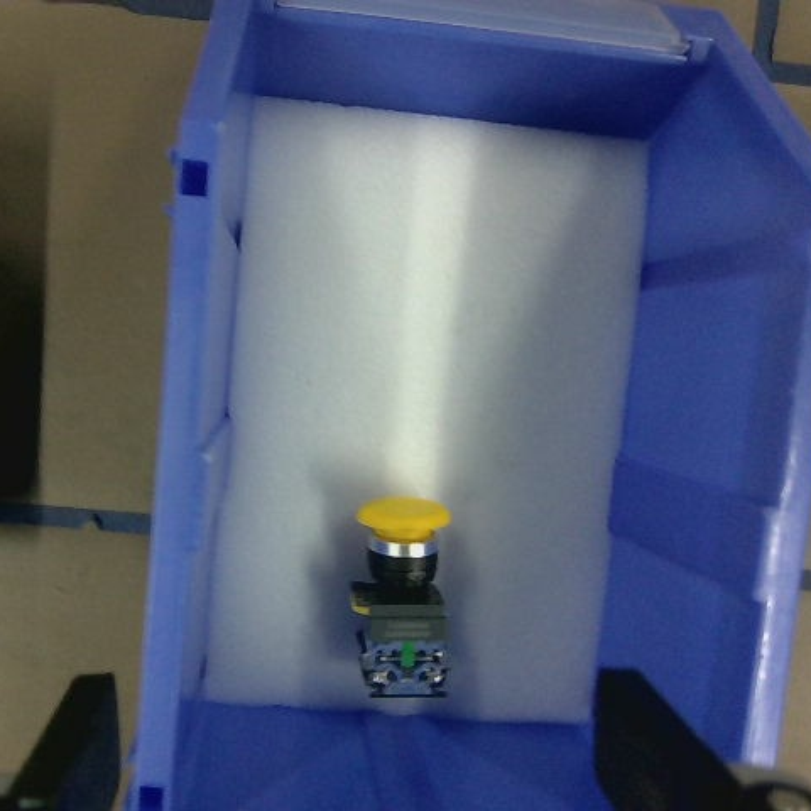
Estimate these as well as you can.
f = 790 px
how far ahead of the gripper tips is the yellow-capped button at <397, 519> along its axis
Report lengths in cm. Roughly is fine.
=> 15
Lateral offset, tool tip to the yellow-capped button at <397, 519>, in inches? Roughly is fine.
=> right by 1
